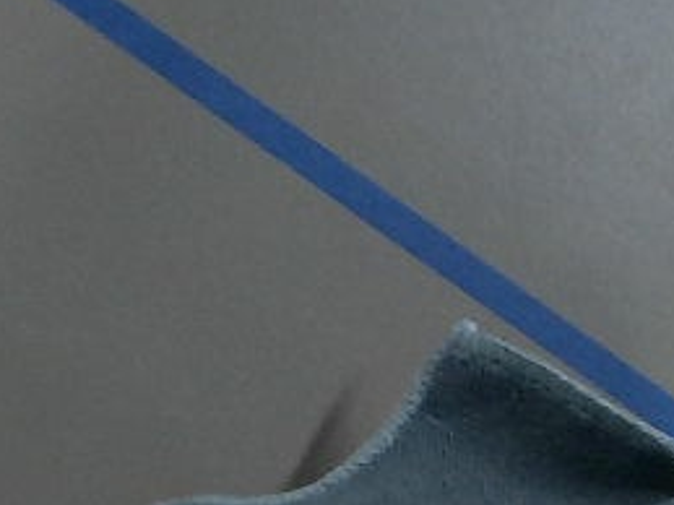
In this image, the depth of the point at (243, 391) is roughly 0.301 metres.
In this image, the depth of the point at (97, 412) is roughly 0.295 metres.
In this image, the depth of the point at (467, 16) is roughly 0.322 metres.
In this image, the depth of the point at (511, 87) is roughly 0.321 metres.
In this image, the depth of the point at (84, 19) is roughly 0.305 metres.
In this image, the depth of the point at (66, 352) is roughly 0.296 metres.
